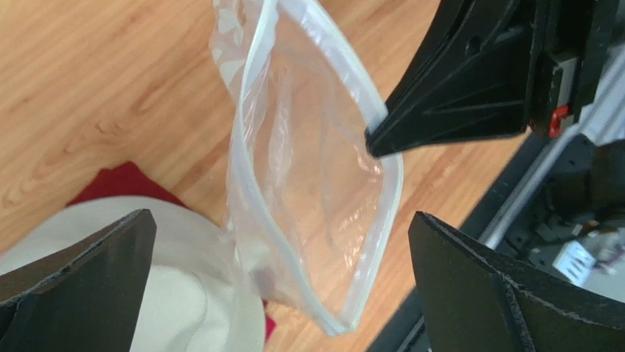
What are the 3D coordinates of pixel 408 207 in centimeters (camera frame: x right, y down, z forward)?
(11.3, 3.7, 55.2)

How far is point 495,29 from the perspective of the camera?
193 mm

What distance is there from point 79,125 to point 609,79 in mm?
718

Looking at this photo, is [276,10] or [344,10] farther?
[344,10]

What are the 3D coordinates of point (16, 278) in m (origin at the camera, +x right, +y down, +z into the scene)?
(-0.059, 0.020, 0.087)

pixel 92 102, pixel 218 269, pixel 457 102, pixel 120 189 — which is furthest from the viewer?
pixel 92 102

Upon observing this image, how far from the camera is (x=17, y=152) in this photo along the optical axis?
1.438 feet

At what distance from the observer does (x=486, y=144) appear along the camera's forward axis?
0.602m

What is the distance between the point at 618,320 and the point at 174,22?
0.526 m

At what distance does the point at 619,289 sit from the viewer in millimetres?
609

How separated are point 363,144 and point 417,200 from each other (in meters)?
0.311

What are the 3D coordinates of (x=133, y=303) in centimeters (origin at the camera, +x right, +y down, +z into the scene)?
(-5.1, 3.6, 12.8)

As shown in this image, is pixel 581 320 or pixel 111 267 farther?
pixel 111 267

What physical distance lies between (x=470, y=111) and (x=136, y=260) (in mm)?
180

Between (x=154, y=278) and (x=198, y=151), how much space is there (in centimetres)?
20.8

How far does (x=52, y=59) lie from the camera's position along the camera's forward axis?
466 millimetres

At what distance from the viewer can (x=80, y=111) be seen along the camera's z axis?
1.523 ft

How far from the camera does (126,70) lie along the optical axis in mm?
487

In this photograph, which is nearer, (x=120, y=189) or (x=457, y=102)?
(x=457, y=102)

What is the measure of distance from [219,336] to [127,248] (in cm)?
24.0

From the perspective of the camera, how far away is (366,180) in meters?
0.276

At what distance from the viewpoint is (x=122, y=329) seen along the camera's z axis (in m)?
0.119

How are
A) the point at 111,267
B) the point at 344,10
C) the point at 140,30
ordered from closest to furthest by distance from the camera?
the point at 111,267 < the point at 140,30 < the point at 344,10
